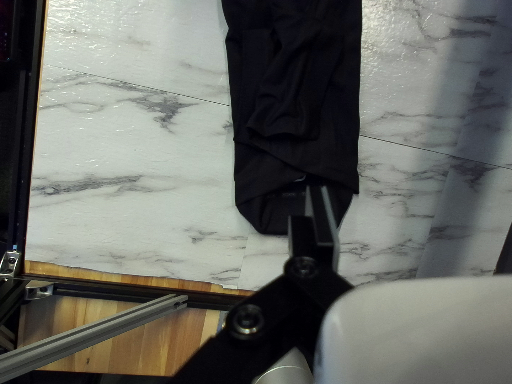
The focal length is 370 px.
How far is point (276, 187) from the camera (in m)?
0.541
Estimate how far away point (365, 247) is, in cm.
62.4
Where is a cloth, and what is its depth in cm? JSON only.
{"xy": [292, 40], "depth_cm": 48.0}
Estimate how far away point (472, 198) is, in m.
0.639
